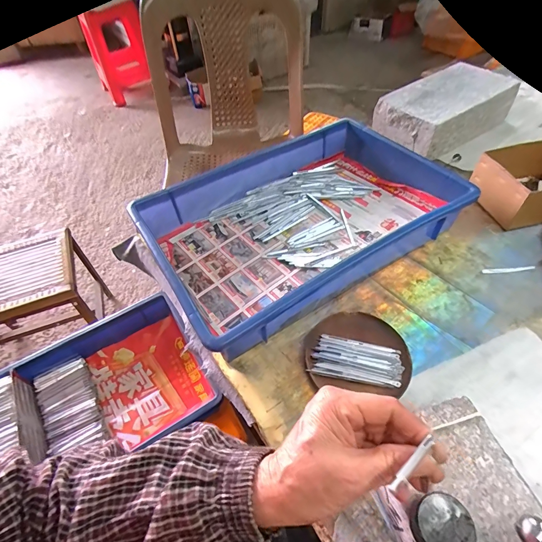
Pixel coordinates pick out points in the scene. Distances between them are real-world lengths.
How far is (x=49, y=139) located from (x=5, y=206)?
15.53 inches

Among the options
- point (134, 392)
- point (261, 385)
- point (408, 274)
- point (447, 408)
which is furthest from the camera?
point (134, 392)

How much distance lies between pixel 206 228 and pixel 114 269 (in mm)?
793

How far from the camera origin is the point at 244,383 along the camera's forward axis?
0.386m

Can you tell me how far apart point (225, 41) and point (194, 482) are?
2.993 feet

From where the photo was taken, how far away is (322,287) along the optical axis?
0.397 m

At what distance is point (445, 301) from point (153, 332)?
58.3 cm

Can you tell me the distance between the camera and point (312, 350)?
0.393 metres

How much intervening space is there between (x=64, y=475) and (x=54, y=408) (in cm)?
47.1

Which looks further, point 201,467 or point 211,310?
point 211,310

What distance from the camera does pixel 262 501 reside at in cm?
20.9

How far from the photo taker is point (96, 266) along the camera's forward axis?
1.273 meters

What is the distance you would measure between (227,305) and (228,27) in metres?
0.706

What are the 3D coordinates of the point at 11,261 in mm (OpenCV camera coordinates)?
(-681, -25, 886)

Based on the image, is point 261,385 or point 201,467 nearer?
point 201,467

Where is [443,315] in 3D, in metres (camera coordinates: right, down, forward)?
(0.218, 0.056, 0.426)

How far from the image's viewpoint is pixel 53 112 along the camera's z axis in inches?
67.15

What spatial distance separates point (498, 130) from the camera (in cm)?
68.5

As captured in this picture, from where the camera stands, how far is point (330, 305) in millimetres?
451

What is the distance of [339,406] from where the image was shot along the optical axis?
224 millimetres

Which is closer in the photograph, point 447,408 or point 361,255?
point 447,408

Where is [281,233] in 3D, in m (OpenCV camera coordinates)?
(0.016, -0.059, 0.531)

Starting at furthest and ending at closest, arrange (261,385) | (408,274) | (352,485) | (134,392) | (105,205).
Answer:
(105,205)
(134,392)
(408,274)
(261,385)
(352,485)
